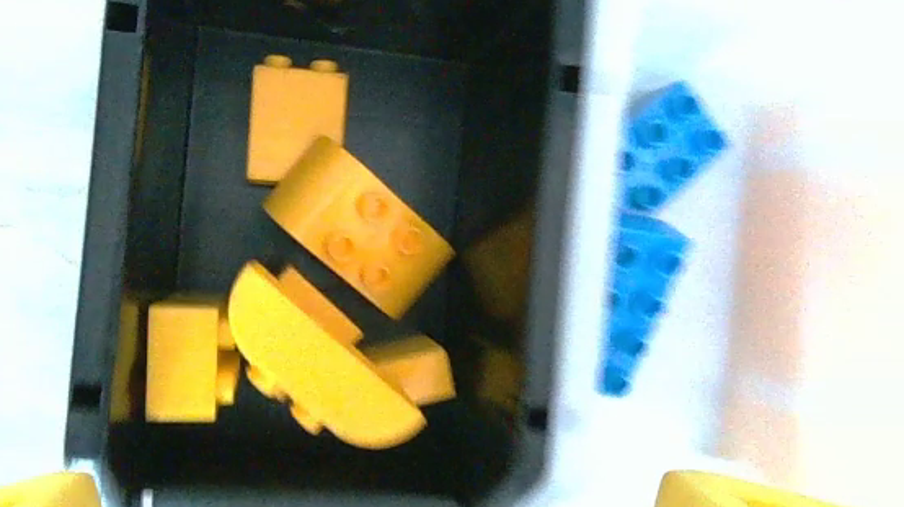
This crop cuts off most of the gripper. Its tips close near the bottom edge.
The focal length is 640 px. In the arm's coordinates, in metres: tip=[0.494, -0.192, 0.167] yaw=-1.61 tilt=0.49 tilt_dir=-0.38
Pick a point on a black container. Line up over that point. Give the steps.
Black container: pixel (105, 194)
Where the gripper would land: (323, 397)
Offset right in the picture: about -0.052 m
Offset up in the picture: about 0.052 m
Picture right, in the arm's axes = (cos(yaw), sin(yaw)) = (cos(-1.61), sin(-1.61)) = (-0.039, -0.999)
Picture up, in the arm's axes = (-sin(yaw), cos(yaw)) = (0.999, -0.039)
Move = offset right * picture right + offset up * picture up = -0.052 * (-0.039, -0.999) + 0.052 * (0.999, -0.039) = (0.054, 0.050) m
Goal = tip + move = (0.494, -0.192) + (0.054, 0.050) = (0.548, -0.142) m
Length of the move = sqrt(0.054^2 + 0.050^2) = 0.074 m
Lined up before moving (within 0.02 m)? 0.074 >= 0.02, so no
